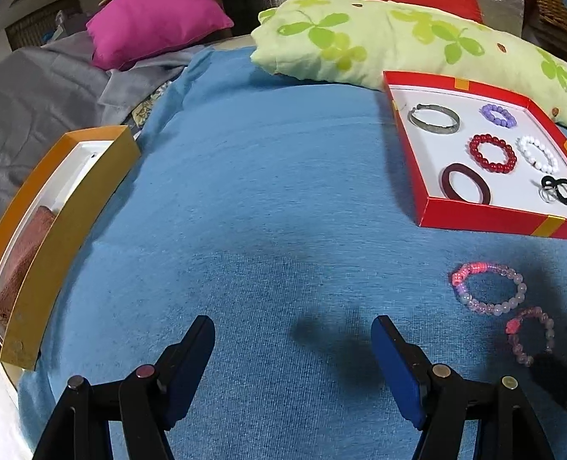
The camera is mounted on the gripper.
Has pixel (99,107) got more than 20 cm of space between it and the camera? yes
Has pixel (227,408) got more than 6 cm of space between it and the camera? yes
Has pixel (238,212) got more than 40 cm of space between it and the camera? no
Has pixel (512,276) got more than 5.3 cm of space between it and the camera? yes
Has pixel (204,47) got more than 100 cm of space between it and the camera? no
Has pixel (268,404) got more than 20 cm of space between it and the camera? no
